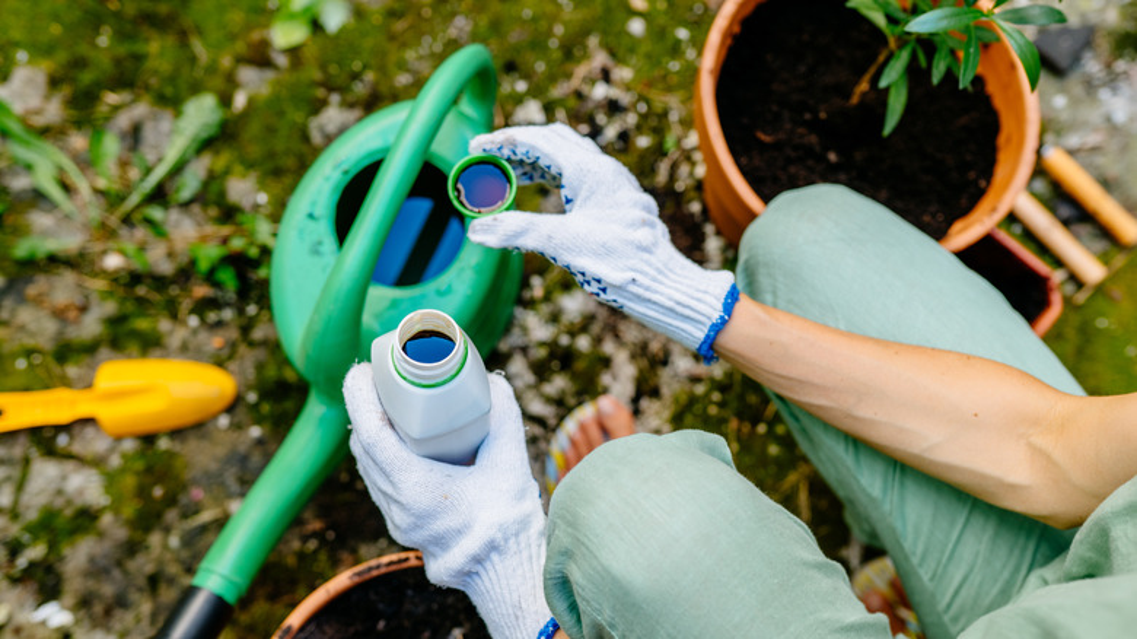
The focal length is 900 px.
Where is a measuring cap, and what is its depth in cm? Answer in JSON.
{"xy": [481, 186], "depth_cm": 60.2}
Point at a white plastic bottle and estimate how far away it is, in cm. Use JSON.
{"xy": [433, 387], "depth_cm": 49.6}
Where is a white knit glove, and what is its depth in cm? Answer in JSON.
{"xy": [605, 235], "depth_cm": 58.6}
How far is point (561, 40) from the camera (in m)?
0.86
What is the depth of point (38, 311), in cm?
82.1
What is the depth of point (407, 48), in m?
0.86
